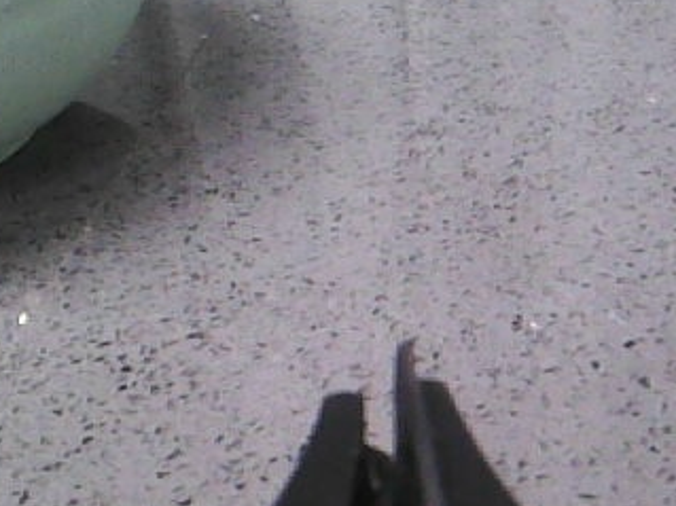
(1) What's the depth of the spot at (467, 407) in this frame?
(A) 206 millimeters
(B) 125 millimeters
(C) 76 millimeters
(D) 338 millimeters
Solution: (A)
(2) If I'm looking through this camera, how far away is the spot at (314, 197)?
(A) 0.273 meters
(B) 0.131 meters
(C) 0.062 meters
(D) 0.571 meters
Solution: (A)
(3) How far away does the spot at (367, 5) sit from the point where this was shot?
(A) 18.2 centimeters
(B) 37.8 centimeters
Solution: (B)
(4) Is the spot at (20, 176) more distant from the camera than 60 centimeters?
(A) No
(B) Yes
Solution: (A)
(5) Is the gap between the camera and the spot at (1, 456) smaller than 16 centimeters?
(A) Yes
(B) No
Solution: (B)
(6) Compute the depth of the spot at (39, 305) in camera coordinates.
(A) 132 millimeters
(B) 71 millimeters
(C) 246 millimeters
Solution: (C)
